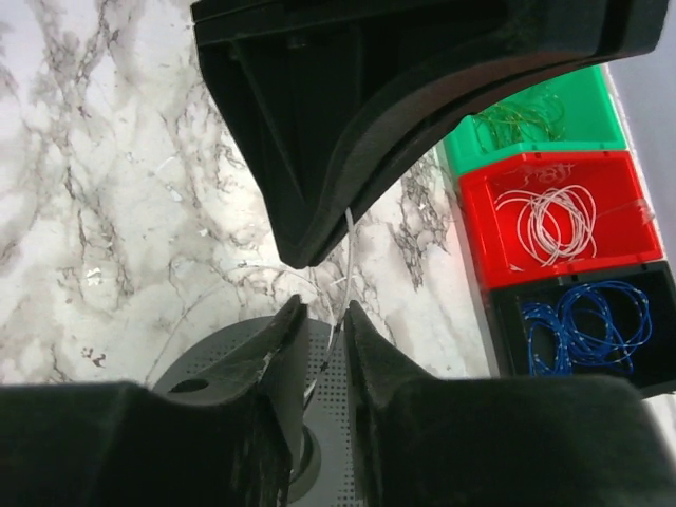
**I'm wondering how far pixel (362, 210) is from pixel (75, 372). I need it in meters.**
0.303 meters

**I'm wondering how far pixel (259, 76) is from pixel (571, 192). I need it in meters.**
0.474 meters

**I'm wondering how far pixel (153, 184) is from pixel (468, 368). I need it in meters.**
0.346 meters

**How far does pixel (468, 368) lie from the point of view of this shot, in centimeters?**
40.9 centimeters

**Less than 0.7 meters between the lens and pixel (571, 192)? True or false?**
true

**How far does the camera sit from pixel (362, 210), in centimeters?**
13.0 centimeters

